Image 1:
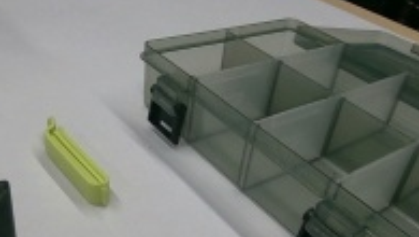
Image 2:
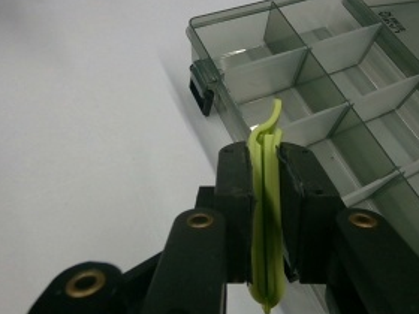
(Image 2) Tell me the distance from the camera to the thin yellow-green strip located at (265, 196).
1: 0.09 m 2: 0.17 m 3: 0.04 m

1

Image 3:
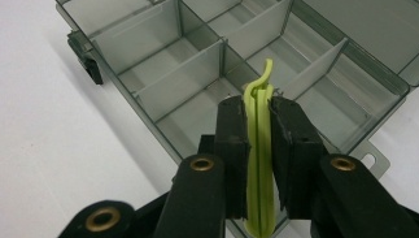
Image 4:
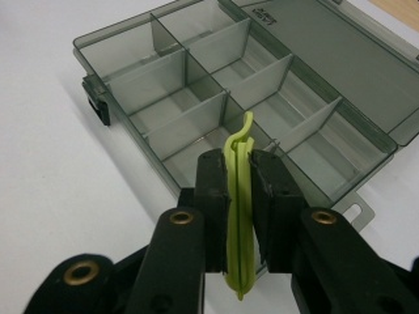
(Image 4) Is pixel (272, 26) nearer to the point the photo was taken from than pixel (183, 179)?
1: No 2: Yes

1

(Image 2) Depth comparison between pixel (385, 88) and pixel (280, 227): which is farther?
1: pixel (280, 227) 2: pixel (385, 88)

2

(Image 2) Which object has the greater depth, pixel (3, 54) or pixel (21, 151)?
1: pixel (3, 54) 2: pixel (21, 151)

1

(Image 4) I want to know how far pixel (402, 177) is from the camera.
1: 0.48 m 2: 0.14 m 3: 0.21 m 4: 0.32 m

3

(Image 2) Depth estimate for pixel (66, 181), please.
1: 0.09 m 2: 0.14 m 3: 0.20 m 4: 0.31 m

3

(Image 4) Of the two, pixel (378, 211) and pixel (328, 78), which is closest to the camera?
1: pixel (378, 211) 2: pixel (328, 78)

1

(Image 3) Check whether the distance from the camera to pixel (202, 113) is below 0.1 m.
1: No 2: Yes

1

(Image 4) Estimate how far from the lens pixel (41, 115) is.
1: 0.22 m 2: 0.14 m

1

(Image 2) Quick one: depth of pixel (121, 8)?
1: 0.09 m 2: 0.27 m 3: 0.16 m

2

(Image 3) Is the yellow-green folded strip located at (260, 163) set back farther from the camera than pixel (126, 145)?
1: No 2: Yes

1

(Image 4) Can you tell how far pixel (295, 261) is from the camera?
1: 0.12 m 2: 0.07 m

2

